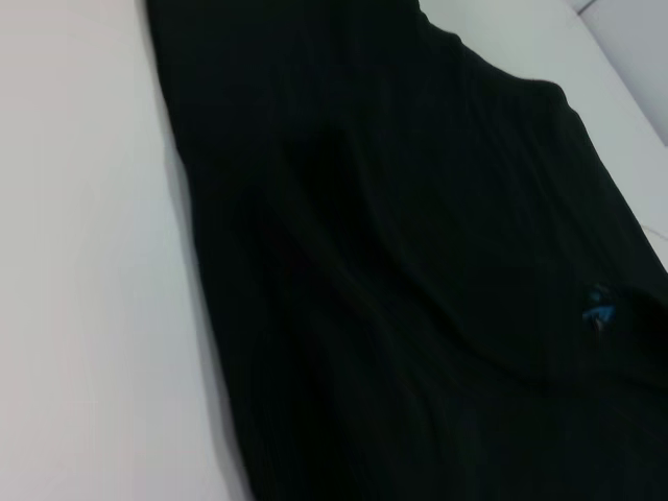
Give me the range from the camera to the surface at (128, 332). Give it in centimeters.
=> about 19.1 centimeters
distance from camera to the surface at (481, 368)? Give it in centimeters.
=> about 29.6 centimeters
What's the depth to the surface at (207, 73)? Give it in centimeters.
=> about 28.7 centimeters
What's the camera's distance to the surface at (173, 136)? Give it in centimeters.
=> about 25.2 centimeters
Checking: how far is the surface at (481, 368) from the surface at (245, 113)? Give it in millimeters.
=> about 160 millimeters
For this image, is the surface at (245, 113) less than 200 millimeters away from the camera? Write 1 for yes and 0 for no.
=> 0
